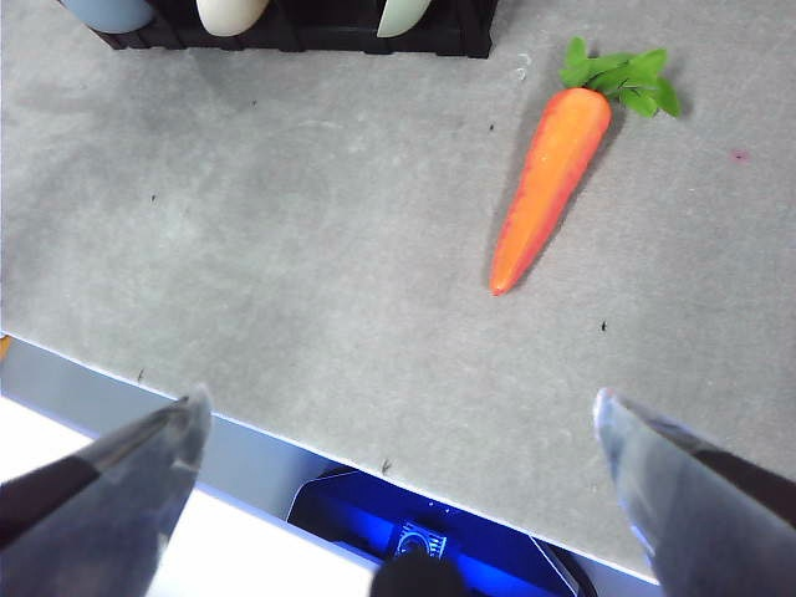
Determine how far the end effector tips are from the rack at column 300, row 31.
about 42.3 centimeters
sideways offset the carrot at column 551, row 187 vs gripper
9.0 centimeters to the right
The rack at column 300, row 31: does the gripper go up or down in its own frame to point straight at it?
up
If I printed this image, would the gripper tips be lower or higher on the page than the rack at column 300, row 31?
lower
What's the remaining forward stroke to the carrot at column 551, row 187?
about 23.6 centimeters
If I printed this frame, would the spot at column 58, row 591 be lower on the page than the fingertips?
yes
